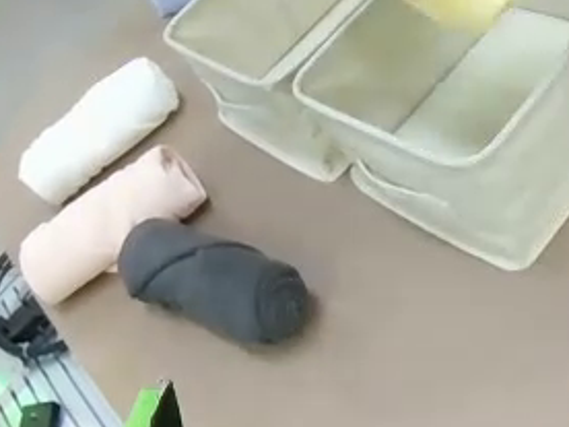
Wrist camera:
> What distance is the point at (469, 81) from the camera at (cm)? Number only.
73.6
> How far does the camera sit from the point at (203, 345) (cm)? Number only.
70.5
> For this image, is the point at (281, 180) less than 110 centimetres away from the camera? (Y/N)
Y
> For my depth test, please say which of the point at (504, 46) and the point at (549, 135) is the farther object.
point at (504, 46)
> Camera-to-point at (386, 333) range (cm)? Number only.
61.9
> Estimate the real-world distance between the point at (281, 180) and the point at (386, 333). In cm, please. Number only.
22.9
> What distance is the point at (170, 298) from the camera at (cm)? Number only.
68.3
